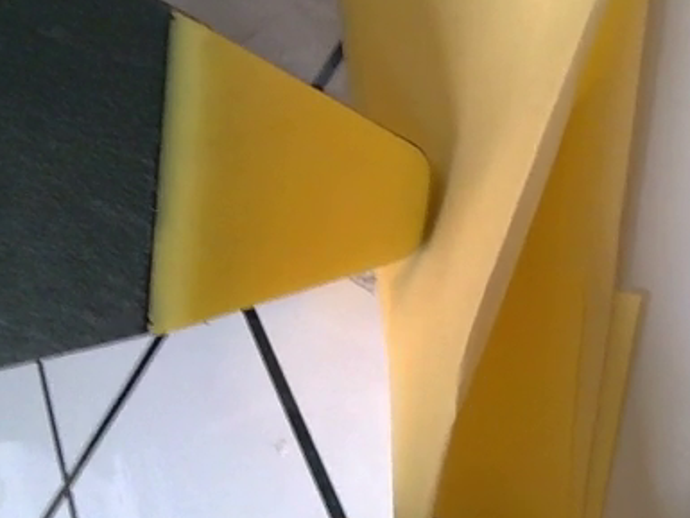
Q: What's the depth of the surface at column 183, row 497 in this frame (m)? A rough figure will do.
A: Approximately 0.16 m
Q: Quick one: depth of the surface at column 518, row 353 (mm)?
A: Approximately 87 mm
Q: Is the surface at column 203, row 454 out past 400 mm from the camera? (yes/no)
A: No
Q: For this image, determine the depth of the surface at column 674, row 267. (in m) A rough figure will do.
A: Approximately 0.08 m
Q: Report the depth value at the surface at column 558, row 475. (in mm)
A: Approximately 82 mm
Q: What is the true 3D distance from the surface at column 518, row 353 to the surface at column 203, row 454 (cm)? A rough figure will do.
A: Approximately 9 cm
